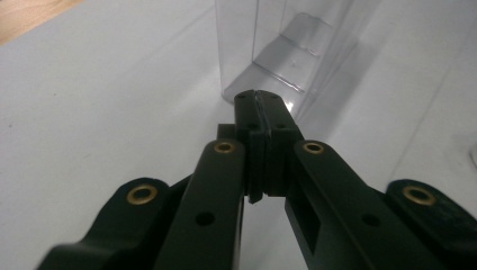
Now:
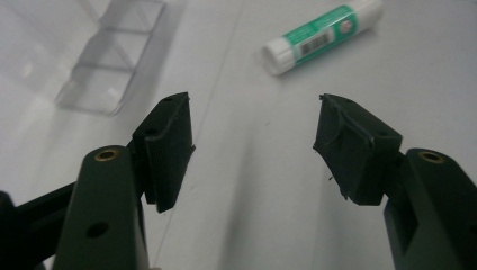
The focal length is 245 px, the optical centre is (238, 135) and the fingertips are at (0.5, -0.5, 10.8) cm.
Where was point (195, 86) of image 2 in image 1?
[380, 142]
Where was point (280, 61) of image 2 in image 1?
out of view
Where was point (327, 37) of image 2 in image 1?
out of view
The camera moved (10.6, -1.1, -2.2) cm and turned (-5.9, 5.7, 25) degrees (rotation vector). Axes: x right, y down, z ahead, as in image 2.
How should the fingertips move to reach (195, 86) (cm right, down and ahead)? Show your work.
Same point in image 1: (380, 142)
Lens distortion: small
Without the rotation = (380, 142) rotated by (5.9, -5.7, -25) degrees = (336, 64)
Disparity in x = 336 - 195 = 141 px
Pixels from centre = 336 - 238 = 98 px
Depth = (focal length * move right - pixels from centre * move ahead) / disparity = (245 * 10.6 - 98 * (-2.2)) / 141 = (2597 - (-215.6)) / 141 = 2812.6 / 141 = 19.9 cm
Right of the camera = (x - centre x) * depth / focal length = (195 - 238) * 19.9 / 245 = -3.5 cm
Down from the camera = (y - centre y) * depth / focal length = (86 - 135) * 19.9 / 245 = -4.0 cm
Offset = (right, down, depth) - fingertips = (-3.5, -4.0, 19.9) - (0.5, -0.5, 10.8) = (-4.0, -3.5, 9.1) cm
Between the fingers? no
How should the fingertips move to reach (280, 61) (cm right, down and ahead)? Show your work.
Same point in image 1: out of view, so can't triangulate
Estimated depth ~ 17.7 cm
Right of the camera = (x - centre x) * depth / focal length = (280 - 238) * 17.7 / 245 = 3.0 cm
Down from the camera = (y - centre y) * depth / focal length = (61 - 135) * 17.7 / 245 = -5.3 cm
Offset = (right, down, depth) - fingertips = (3.0, -5.3, 17.7) - (0.5, -0.5, 10.8) = (2.5, -4.8, 6.9) cm
Between the fingers? no
